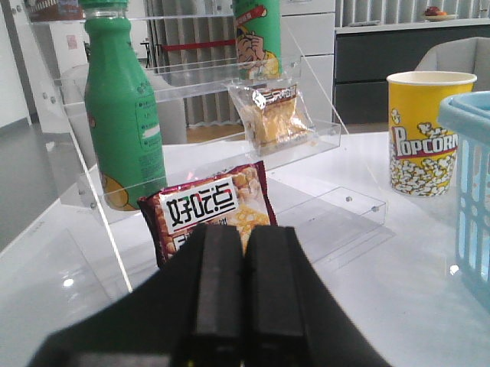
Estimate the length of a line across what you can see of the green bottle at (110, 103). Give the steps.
Real size ≈ 6.4 cm
Edges: (86, 108), (155, 96)
Apparent size = √((155 − 86)² + (108 − 96)²) = 70 px
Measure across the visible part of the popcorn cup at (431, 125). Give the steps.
Real size ≈ 20.1 cm
Edges: (431, 70), (431, 196)
Apparent size = 196 − 70 = 126 px
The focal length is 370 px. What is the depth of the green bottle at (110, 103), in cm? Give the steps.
Distance from the camera = focal length × real size / apparent size = 370 × 6.4 / 70 = 33.8 cm
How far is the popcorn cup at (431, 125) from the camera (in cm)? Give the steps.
Distance from the camera = focal length × real size / apparent size = 370 × 20.1 / 126 = 59.0 cm
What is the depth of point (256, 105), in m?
0.475
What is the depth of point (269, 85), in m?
0.540
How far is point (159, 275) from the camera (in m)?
0.084
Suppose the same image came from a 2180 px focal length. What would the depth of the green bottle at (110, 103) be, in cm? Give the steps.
Distance from the camera = focal length × real size / apparent size = 2180 × 6.4 / 70 = 199.3 cm
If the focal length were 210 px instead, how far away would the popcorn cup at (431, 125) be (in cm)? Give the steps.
Distance from the camera = focal length × real size / apparent size = 210 × 20.1 / 126 = 33.5 cm
